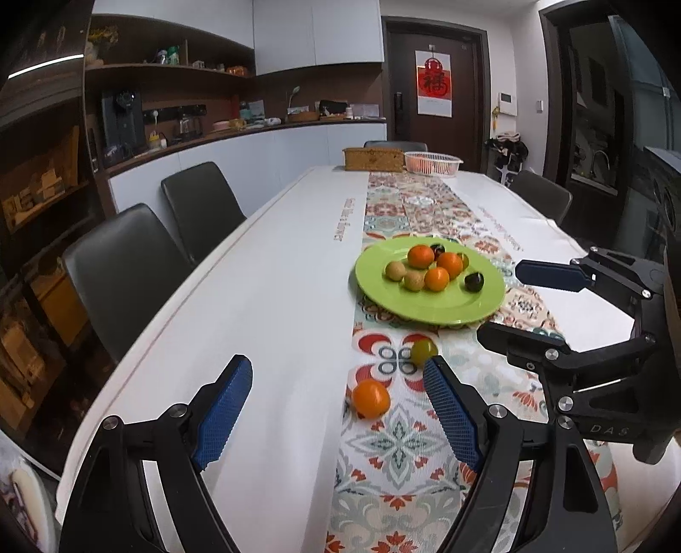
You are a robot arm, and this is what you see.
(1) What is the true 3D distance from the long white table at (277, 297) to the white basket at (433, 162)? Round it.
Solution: 36 inches
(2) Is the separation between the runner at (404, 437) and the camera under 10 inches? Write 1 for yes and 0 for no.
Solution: 1
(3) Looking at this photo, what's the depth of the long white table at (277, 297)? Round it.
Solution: 14 inches
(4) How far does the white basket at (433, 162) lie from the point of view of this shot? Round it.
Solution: 37 inches
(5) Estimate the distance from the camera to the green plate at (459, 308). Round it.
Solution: 12 inches
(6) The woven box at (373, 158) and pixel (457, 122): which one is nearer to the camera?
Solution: the woven box at (373, 158)
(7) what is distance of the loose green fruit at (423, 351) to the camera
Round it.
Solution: 10 inches
